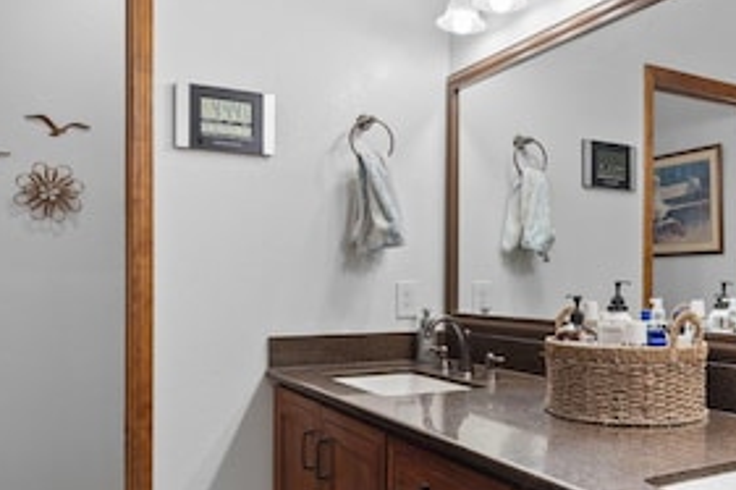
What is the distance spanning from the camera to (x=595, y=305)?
199cm

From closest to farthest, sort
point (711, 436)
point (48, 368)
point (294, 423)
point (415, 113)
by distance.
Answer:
point (711, 436) < point (294, 423) < point (415, 113) < point (48, 368)

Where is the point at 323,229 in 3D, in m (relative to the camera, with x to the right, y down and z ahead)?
(-0.13, -0.04, 2.51)

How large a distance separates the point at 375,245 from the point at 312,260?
207mm

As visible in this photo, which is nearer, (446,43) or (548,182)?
(548,182)

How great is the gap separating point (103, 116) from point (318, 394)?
2.01 metres

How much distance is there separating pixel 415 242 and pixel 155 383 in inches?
37.0

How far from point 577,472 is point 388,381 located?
1.28 m

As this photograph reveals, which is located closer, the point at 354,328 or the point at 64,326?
the point at 354,328

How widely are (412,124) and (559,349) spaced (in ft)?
4.26

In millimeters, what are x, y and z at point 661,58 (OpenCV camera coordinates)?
(722, -452, 1829)

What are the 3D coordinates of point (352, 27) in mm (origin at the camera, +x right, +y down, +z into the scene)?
(-34, -702, 2591)

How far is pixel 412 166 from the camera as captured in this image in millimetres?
2642

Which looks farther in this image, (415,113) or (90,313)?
(90,313)

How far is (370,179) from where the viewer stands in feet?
8.03

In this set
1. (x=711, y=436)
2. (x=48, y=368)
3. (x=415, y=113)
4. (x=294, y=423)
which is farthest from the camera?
(x=48, y=368)

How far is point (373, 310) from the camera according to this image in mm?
2562

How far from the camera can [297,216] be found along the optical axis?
248 cm

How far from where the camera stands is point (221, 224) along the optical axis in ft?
7.81

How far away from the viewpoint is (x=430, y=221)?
266cm

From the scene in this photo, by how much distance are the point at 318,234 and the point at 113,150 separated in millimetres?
1370

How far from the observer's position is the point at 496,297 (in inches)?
95.4

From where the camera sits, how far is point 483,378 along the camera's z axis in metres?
2.21
